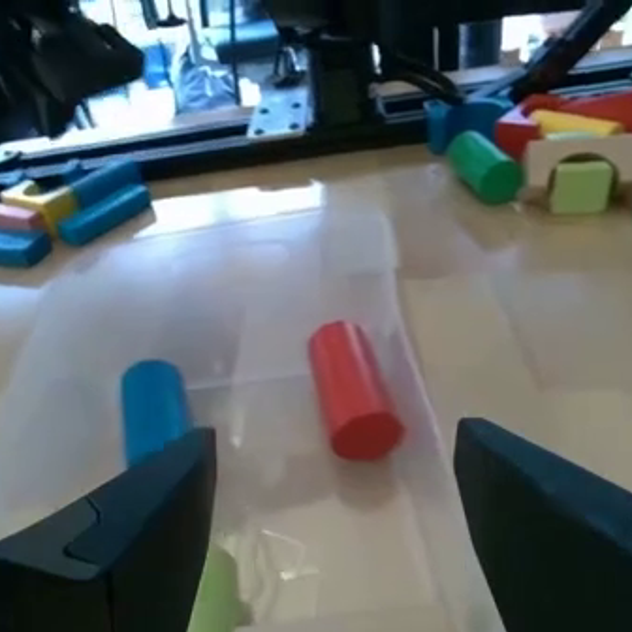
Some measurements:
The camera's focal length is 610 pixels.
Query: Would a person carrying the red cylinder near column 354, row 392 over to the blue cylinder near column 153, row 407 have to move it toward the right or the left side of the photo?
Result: left
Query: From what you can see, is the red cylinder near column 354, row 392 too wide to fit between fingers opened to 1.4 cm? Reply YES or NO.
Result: YES
